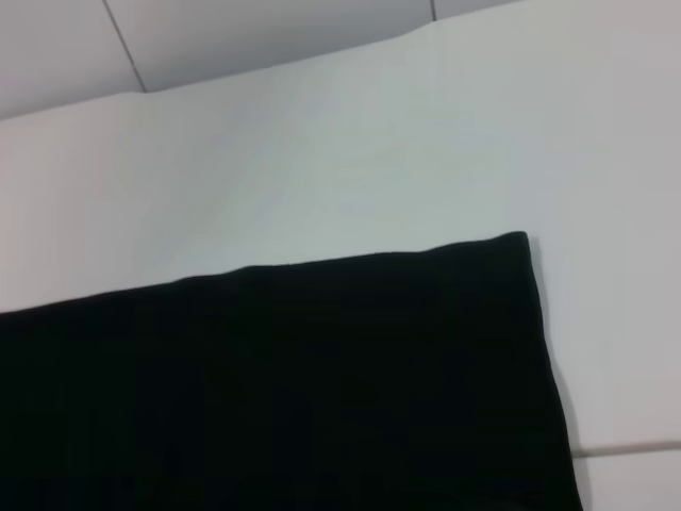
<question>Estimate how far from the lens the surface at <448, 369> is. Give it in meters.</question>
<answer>It's 0.354 m away.</answer>
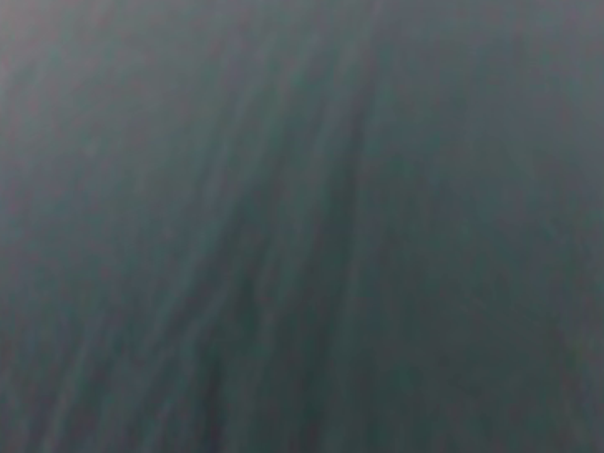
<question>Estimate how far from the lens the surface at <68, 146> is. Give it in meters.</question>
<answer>It's 0.417 m away.</answer>
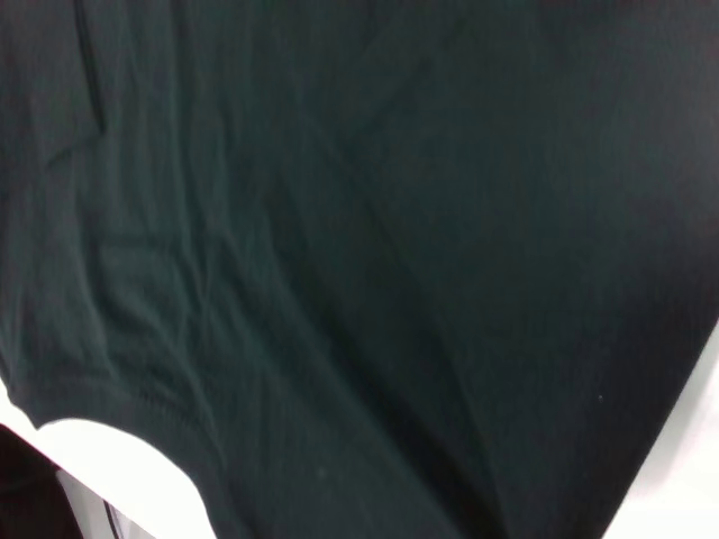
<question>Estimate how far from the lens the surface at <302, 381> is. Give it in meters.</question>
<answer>It's 0.330 m away.</answer>
